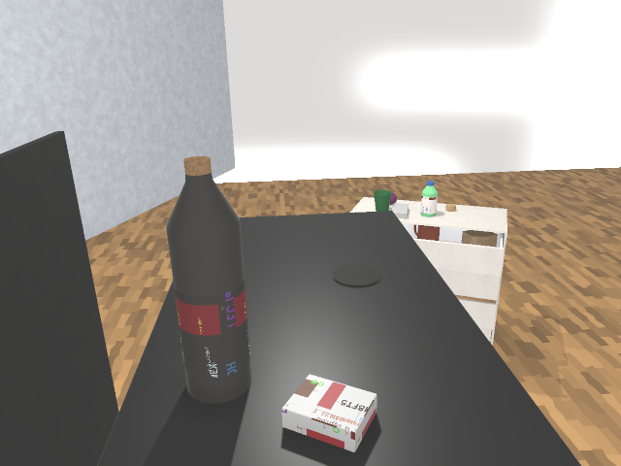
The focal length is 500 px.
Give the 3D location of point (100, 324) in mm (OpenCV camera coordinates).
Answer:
(-601, 262, 1415)

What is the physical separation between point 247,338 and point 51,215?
2.401 feet

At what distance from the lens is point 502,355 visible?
222.5 centimetres

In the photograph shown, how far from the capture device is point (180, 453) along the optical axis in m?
0.56

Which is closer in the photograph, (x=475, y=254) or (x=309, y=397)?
(x=309, y=397)

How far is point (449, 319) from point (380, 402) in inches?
9.60

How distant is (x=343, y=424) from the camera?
56.1 centimetres

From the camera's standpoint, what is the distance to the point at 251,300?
898 mm

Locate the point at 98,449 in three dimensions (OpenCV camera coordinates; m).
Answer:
(-0.581, 0.592, 1.358)

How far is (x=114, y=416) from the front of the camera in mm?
1500

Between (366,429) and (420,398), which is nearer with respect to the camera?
(366,429)

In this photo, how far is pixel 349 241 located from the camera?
3.796 feet

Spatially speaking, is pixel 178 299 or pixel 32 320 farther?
pixel 32 320

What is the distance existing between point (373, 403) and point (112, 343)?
208.5cm

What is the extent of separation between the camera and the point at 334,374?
0.69 meters

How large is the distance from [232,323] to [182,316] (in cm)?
6.1

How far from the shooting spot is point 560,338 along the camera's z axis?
92.34 inches
